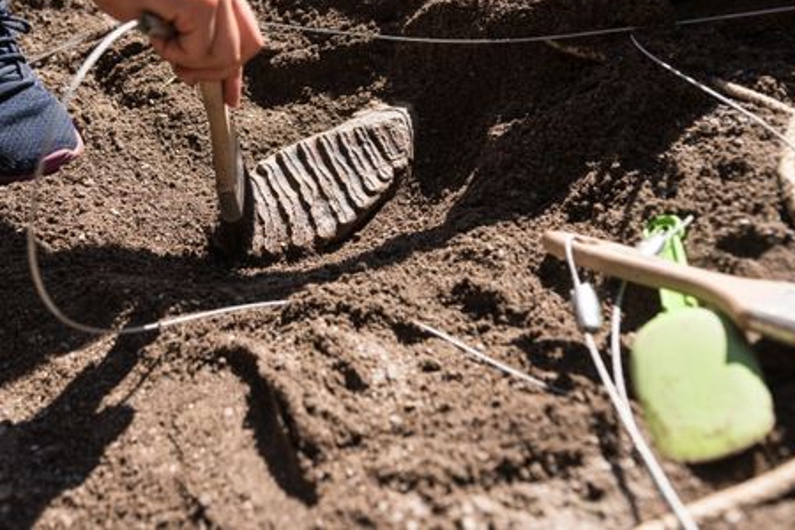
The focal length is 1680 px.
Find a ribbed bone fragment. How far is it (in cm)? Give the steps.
Position in the image: (329, 182)
Endpoints: (249, 249), (410, 122)
Size in the image = √((410 − 249)² + (249 − 122)²) = 205 px
Physical size ≈ 20.3 cm
Depth = focal length × physical size ÷ size in the image = 1680 × 20.3 ÷ 205 = 166.4 cm
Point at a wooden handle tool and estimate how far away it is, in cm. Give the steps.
Position in the image: (218, 135)
Endpoints: (156, 15), (246, 221)
Size in the image = √((246 − 156)² + (221 − 15)²) = 225 px
Physical size ≈ 20.9 cm
Depth = focal length × physical size ÷ size in the image = 1680 × 20.9 ÷ 225 = 156.1 cm
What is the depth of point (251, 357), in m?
1.438
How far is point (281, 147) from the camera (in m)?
1.746
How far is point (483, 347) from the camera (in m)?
1.426
